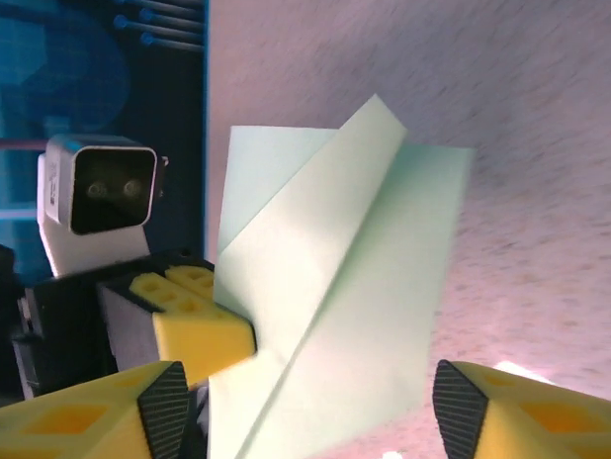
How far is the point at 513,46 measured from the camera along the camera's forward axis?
0.206 m

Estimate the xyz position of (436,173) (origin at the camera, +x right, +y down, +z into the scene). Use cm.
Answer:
(4.2, -1.8, 12.5)

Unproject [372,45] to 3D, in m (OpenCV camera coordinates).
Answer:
(0.052, -0.142, 0.300)

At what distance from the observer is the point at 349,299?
0.450 ft

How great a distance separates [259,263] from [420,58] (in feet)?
0.634

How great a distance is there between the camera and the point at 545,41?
192 mm

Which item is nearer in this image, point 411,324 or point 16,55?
point 411,324

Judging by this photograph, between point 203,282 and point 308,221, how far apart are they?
76mm

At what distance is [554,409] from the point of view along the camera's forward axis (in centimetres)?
6.9

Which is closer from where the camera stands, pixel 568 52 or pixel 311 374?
pixel 311 374

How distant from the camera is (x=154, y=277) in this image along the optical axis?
18.0 cm

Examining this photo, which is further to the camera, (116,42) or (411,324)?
(116,42)

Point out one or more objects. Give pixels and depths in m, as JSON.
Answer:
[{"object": "paper", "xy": [353, 293], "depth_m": 0.136}, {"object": "blue wall", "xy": [97, 75], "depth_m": 0.624}]

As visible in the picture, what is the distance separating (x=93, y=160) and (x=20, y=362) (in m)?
0.092

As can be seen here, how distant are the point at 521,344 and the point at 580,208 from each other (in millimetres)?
79

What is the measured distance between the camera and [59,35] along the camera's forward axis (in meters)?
0.589

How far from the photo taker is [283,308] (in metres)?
0.147

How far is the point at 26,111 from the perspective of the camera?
589 mm
